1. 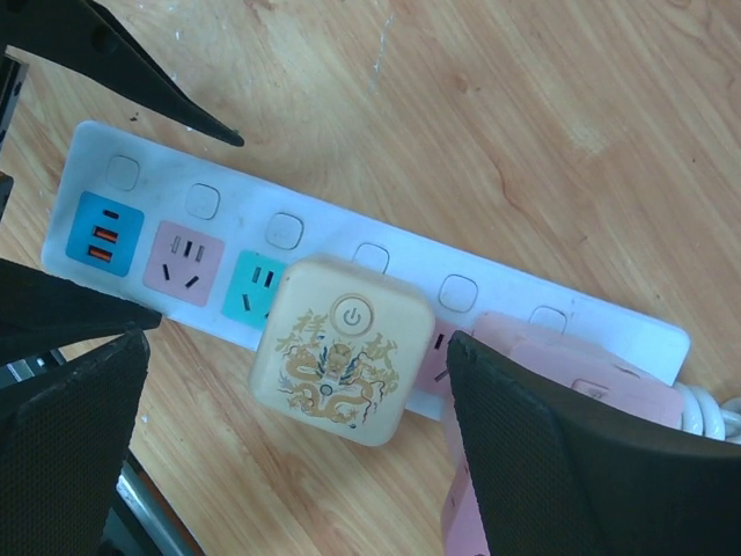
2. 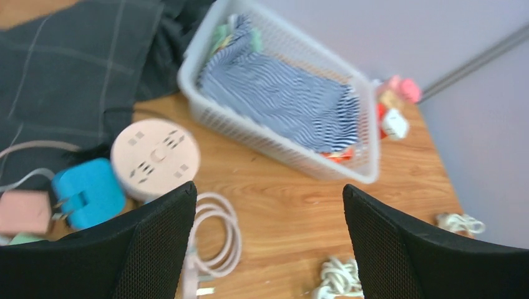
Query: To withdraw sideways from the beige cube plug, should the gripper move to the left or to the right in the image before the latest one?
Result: Left
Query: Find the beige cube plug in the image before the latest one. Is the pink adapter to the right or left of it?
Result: Right
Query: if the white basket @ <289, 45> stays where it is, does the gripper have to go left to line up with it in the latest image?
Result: No
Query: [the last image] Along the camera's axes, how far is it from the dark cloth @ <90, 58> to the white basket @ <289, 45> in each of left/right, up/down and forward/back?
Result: 26.7 cm right, then 9.1 cm up, then 18.7 cm forward
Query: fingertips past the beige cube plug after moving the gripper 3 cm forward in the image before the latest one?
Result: Yes
